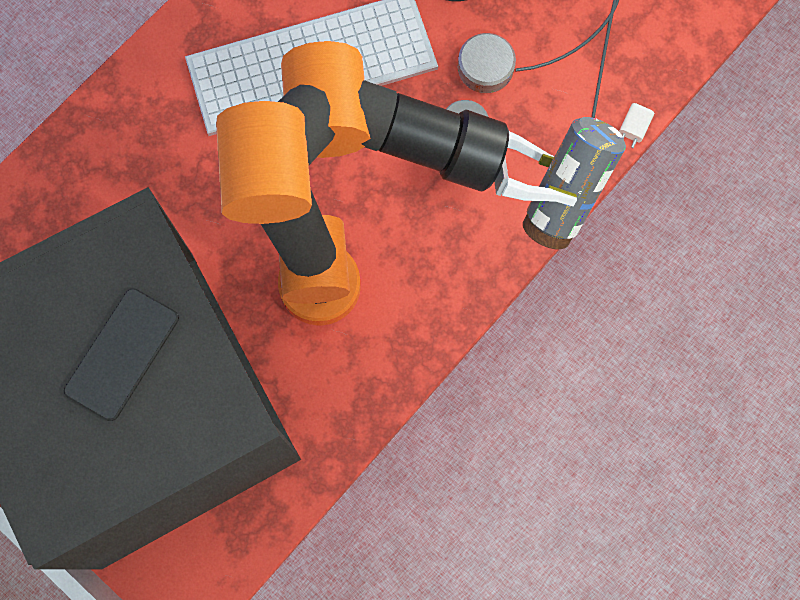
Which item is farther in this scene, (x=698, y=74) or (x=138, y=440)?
(x=698, y=74)

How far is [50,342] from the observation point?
4.176ft

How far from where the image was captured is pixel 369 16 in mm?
1668

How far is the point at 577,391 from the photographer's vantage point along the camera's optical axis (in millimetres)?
2353

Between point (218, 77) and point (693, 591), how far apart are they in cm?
141.2

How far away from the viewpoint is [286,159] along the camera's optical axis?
1061 millimetres

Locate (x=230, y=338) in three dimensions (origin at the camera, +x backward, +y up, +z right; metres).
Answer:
(-1.552, -0.054, -0.238)

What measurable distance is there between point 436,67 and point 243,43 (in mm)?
293

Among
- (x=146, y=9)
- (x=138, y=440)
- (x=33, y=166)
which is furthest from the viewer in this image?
(x=146, y=9)

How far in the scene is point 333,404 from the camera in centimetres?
154.6

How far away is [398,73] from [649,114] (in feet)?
1.235

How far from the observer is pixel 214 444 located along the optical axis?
1.245 m

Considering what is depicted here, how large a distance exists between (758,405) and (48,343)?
1.597 m

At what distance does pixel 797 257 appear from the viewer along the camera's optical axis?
2.424 m

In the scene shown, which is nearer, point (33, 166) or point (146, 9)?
point (33, 166)

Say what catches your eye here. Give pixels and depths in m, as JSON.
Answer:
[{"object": "keyboard", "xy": [259, 56], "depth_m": 1.652}]

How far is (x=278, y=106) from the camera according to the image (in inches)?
42.21

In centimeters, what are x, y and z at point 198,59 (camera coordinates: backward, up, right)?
(-165.0, 36.0, -30.1)
